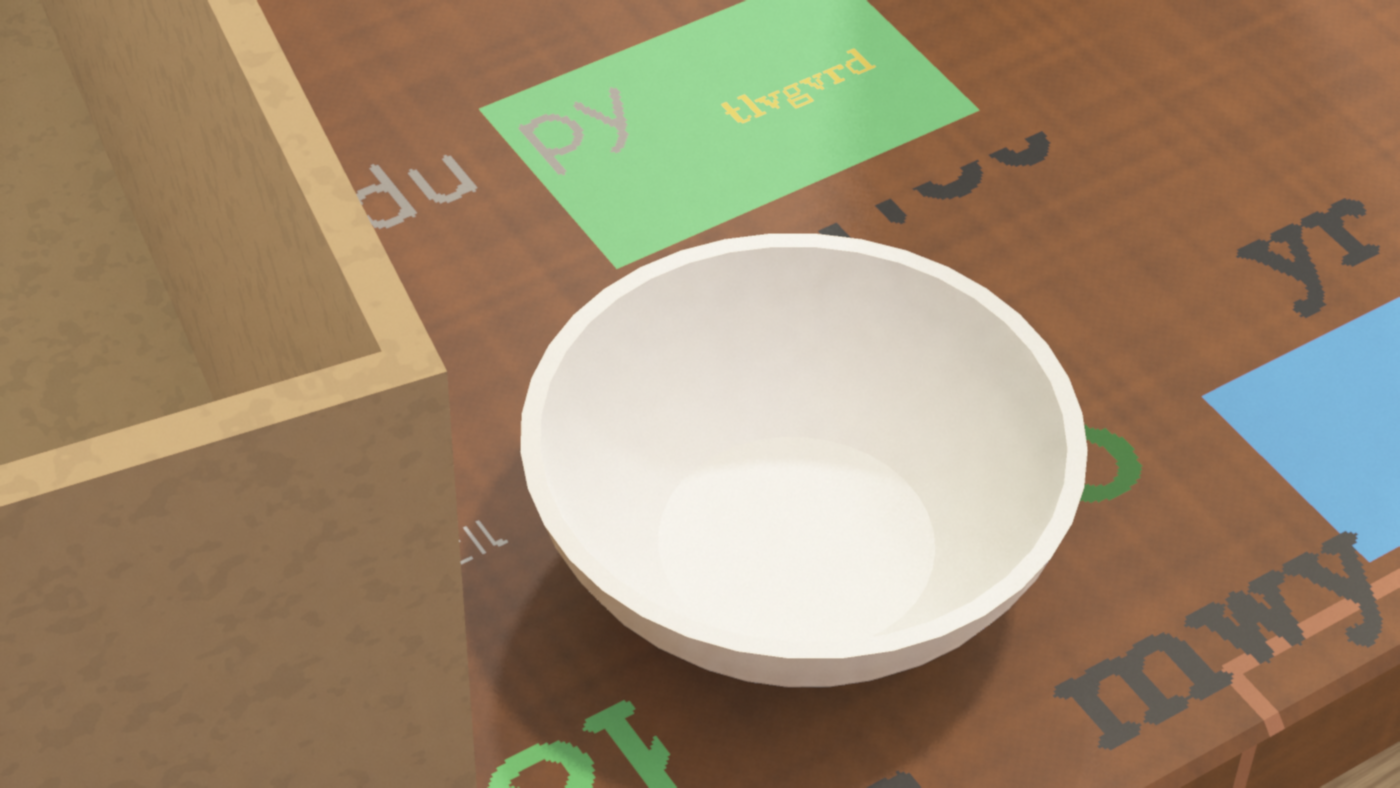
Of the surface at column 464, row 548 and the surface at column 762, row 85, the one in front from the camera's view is the surface at column 464, row 548.
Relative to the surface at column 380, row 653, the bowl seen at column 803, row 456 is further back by 11.4 cm.
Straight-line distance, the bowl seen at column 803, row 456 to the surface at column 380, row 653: 13.0 cm.
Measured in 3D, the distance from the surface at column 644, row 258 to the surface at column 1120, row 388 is 8.7 cm.
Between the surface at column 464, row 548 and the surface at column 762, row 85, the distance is 12.3 cm.
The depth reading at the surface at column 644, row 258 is 51.1 cm.
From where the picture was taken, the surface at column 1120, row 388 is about 49.2 cm away.
